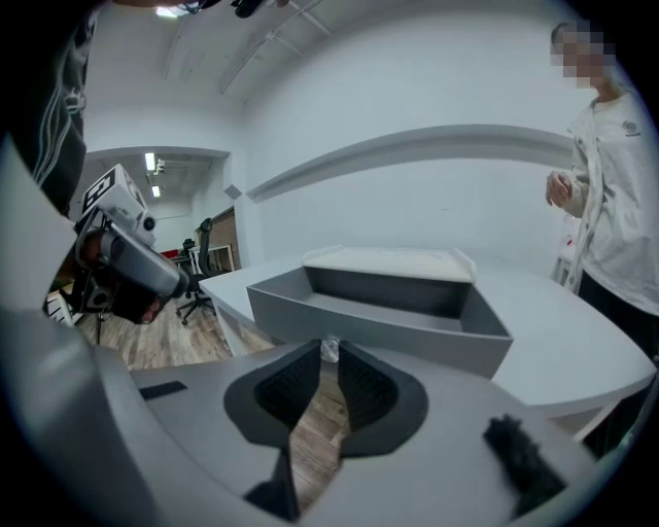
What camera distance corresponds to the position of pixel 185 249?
4.07m

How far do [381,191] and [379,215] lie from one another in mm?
171

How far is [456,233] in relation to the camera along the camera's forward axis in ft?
2.62

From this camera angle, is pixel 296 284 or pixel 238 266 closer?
pixel 296 284

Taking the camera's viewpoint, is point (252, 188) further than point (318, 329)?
Yes

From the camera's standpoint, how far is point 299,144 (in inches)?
46.55

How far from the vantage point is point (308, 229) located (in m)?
1.52

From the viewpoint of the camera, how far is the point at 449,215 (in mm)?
804

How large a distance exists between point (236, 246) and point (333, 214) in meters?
2.29

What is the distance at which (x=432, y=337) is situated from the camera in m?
0.08

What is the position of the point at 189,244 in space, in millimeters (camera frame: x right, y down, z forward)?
(-4854, -629, 4270)

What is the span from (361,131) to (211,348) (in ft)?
6.67

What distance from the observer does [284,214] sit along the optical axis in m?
1.68

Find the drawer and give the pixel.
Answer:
(381, 308)

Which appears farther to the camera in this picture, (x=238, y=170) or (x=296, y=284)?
(x=238, y=170)

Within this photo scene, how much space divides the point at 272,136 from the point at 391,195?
1.44m

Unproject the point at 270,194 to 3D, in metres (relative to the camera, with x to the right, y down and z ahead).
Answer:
(-0.750, -0.854, 1.770)

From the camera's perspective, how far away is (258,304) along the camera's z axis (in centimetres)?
15.5
